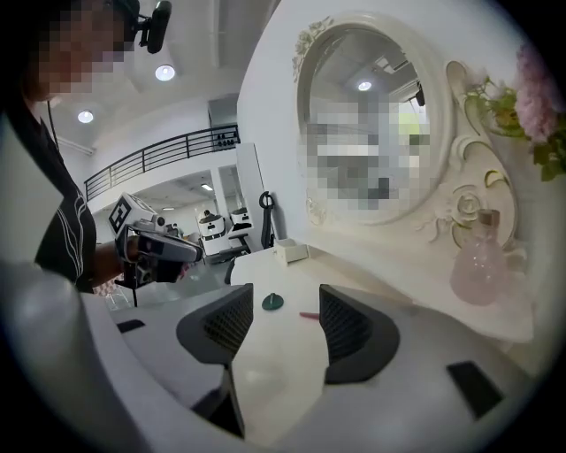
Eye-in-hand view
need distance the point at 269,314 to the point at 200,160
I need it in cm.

Approx. 412.9 cm.

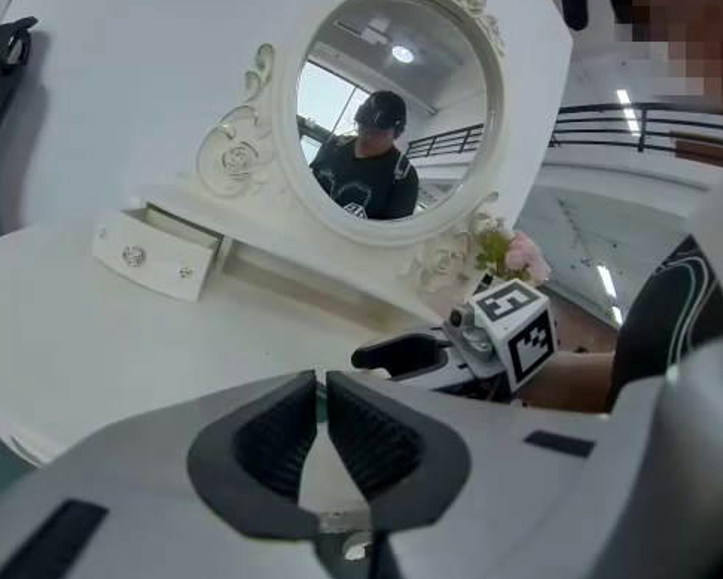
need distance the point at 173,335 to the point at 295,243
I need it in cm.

Approx. 30.0 cm.

